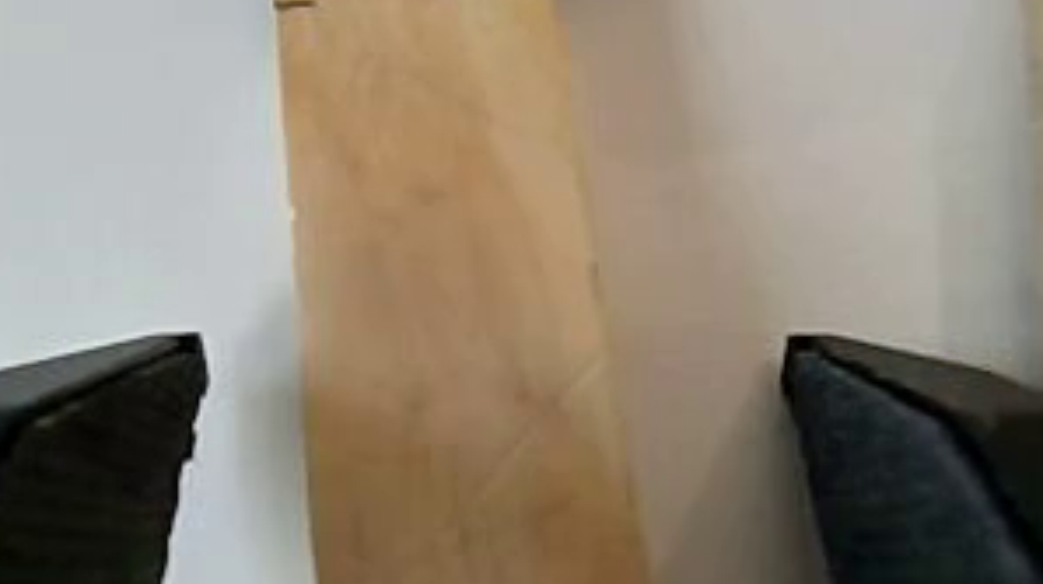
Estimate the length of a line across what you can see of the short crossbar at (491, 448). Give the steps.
Actual size ≈ 2.5 cm
Edges: (310, 471), (616, 433)
Apparent size = √((616 - 310)² + (471 - 433)²) = 308 px
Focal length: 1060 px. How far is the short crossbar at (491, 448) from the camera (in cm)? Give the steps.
Depth = focal length × actual size / apparent size = 1060 × 2.5 / 308 = 8.6 cm
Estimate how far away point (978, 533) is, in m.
0.065
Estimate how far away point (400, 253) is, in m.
0.091
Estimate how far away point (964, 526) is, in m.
0.067
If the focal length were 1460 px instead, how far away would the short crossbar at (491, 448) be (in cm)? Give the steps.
Depth = focal length × actual size / apparent size = 1460 × 2.5 / 308 = 11.9 cm
